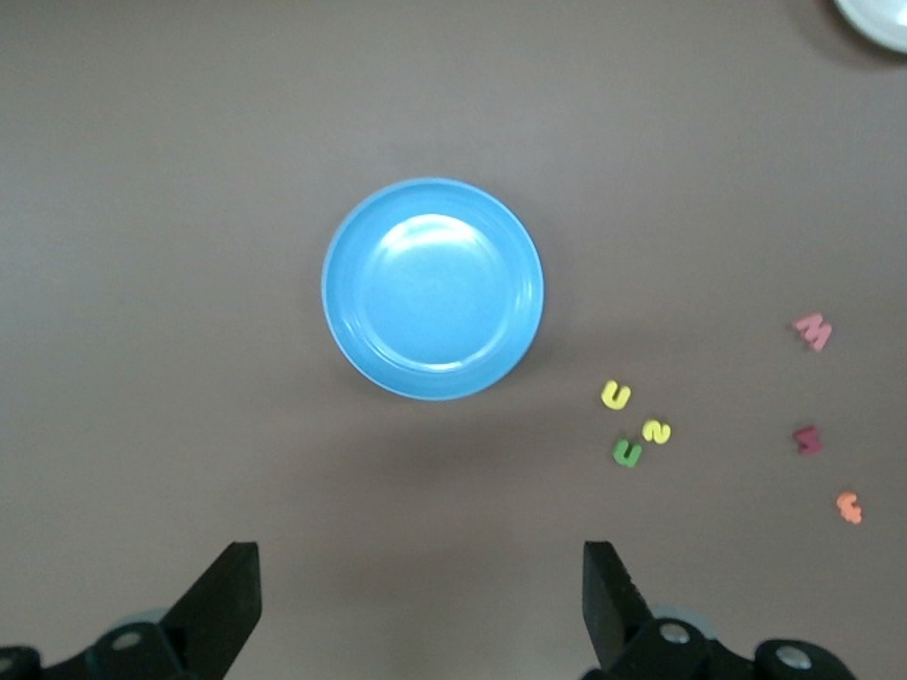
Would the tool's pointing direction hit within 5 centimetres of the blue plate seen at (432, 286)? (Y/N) N
